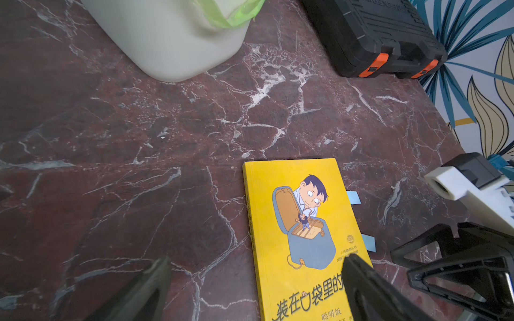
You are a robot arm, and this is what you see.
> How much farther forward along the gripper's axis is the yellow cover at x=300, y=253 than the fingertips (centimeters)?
8.0
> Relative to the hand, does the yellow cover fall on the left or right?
right
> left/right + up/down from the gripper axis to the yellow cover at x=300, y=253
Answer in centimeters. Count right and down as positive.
(5.2, 9.9)
